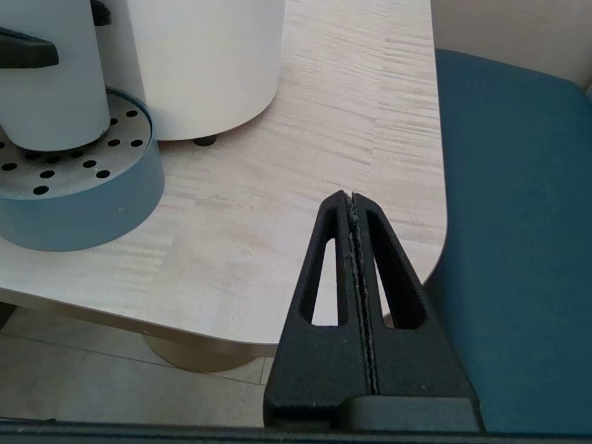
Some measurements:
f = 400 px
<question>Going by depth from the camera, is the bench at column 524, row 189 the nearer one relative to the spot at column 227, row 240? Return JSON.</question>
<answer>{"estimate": false}</answer>
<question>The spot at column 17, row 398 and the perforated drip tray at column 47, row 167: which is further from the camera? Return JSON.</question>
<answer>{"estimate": "spot at column 17, row 398"}</answer>
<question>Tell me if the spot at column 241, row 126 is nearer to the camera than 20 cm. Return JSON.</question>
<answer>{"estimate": false}</answer>
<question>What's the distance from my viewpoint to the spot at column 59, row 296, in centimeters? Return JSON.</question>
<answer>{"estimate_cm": 25.2}</answer>
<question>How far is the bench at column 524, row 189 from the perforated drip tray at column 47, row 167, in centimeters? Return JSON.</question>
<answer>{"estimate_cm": 84.8}</answer>
